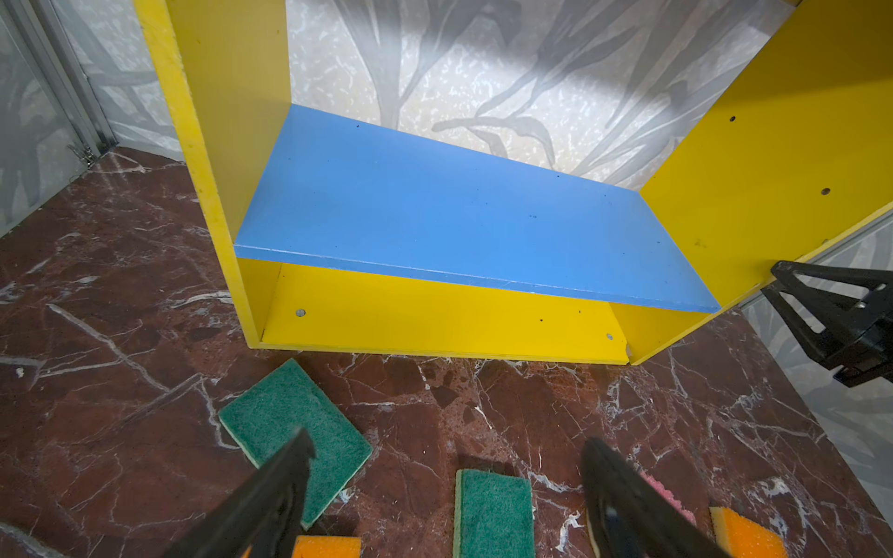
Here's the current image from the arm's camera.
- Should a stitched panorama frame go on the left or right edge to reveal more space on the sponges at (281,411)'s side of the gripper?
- Left
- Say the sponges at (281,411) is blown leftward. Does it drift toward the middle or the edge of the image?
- The edge
